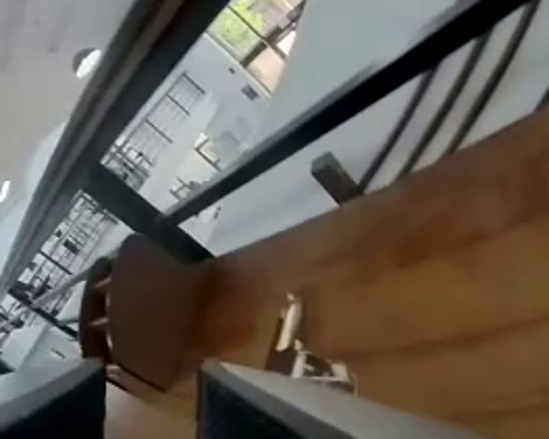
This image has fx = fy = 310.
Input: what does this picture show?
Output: a tilted, blurry view from a gripper over a wooden surface with a small light-coloured object on it, next to dark metal railings and a bright room with big windows beyond.
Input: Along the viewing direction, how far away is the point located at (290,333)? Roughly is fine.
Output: 0.28 m.
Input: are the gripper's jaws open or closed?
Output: open
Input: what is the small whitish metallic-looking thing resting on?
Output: it's resting on the brown wooden surface.
